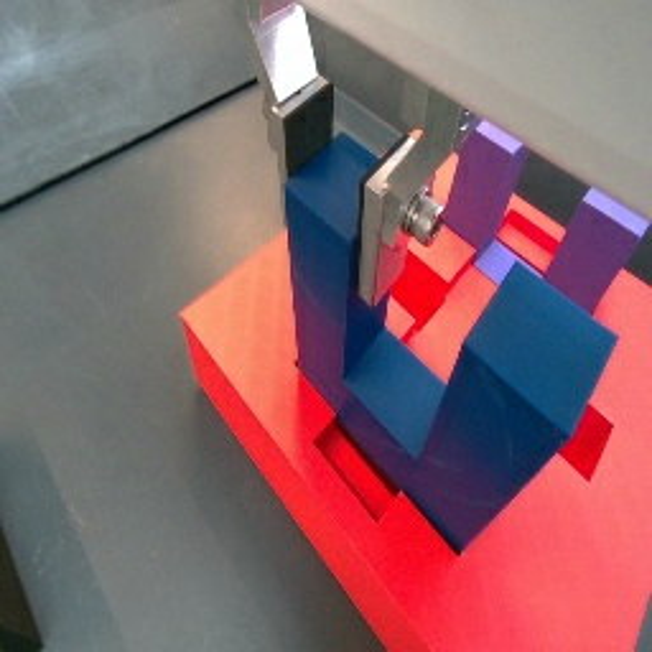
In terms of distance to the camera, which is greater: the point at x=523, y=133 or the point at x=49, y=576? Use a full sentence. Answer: Comparing the point at x=49, y=576 and the point at x=523, y=133, the more distant object is the point at x=49, y=576.
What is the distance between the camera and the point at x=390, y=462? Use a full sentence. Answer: The depth of the point at x=390, y=462 is 17.8 cm.
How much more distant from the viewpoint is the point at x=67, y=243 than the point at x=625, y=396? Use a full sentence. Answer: The point at x=67, y=243 is more remote from the camera than the point at x=625, y=396 by 10.9 cm.
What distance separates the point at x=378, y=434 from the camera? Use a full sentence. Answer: Measured from the camera, the point at x=378, y=434 is 17.6 cm away.
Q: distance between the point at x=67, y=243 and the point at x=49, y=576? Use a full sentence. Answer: The point at x=49, y=576 lies at a distance from the point at x=67, y=243 of about 20.0 cm.
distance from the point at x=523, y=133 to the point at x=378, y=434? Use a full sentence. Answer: As the crow flies, the point at x=523, y=133 to the point at x=378, y=434 is 12.4 cm.
